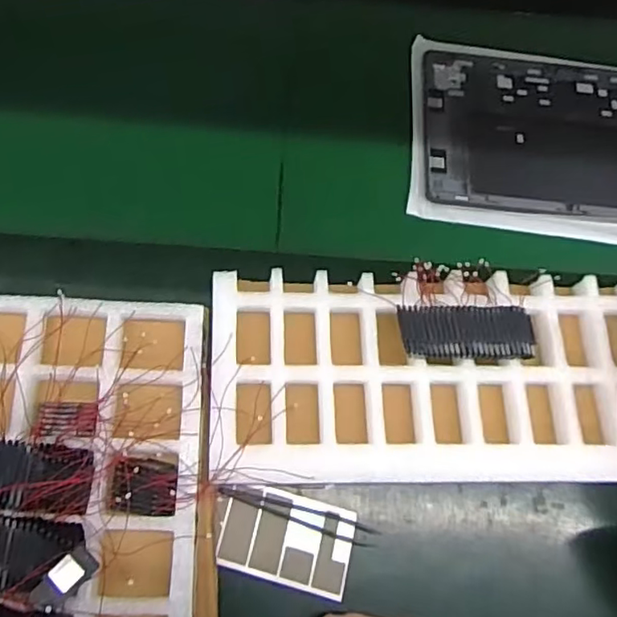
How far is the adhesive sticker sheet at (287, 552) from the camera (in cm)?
40.5
